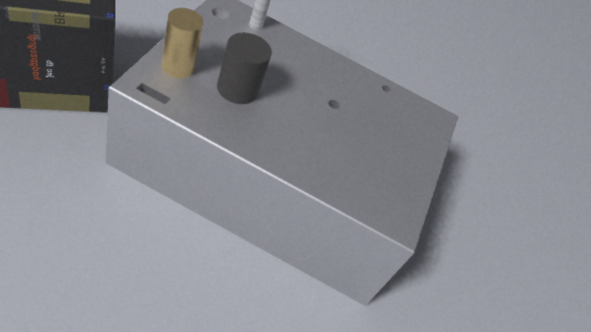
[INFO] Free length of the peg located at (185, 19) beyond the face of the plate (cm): 2.6
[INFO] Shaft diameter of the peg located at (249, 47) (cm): 1.9
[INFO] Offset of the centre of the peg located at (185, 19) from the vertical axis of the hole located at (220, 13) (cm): 4.7
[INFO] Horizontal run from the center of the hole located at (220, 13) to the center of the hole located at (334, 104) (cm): 7.5
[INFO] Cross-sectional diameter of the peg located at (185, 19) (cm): 1.4
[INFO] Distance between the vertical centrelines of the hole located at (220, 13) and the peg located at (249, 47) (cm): 5.2
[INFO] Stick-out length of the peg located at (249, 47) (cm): 2.4
